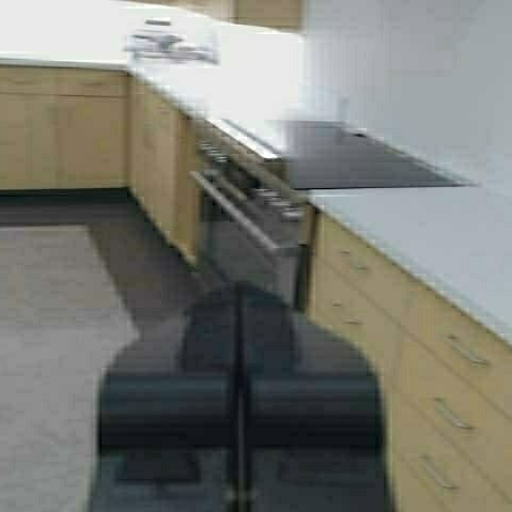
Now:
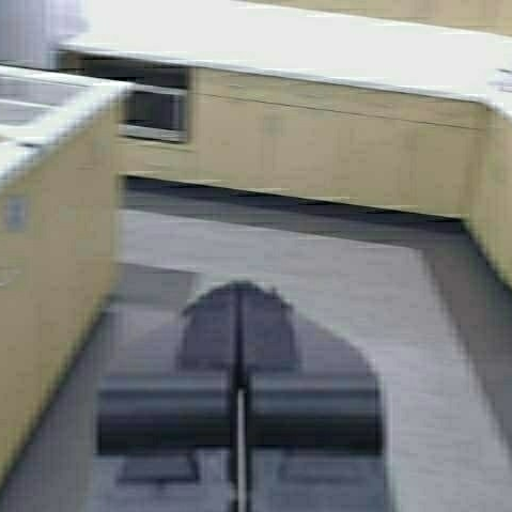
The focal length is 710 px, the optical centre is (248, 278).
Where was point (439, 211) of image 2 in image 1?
[101, 183]
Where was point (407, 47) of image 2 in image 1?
[37, 17]
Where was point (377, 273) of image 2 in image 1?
[42, 257]
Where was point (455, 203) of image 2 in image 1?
[118, 172]
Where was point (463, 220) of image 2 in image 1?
[128, 187]
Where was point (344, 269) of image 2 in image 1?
[5, 260]
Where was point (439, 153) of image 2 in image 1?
[89, 125]
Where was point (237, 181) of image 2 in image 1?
out of view
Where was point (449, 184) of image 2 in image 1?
[105, 155]
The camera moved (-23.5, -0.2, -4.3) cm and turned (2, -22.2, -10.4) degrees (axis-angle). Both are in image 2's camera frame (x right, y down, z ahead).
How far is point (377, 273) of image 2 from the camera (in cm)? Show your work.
Same point in image 1: (42, 257)
Lens distortion: small
With the camera's turn undone = (42, 257) rotated by (-2, 22.2, 10.4) degrees = (326, 271)
Parallax in x = 326 - 377 = -51 px
Pixels from centre = 326 - 248 = 78 px
Depth = (focal length * move right - pixels from centre * move ahead) / parallax = (710 * (-23.5) - 78 * (-4.3)) / (-51) = (-16685 - (-335.4)) / (-51) = -16349.6 / (-51) = 320.6 cm
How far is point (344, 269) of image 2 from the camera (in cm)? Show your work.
Same point in image 1: (5, 260)
Lens distortion: small
With the camera's turn undone = (5, 260) rotated by (-2, 22.2, 10.4) degrees = (292, 268)
Parallax in x = 292 - 344 = -52 px
Pixels from centre = 292 - 248 = 44 px
Depth = (focal length * move right - pixels from centre * move ahead) / parallax = (710 * (-23.5) - 44 * (-4.3)) / (-52) = (-16685 - (-189.2)) / (-52) = -16495.8 / (-52) = 317.2 cm
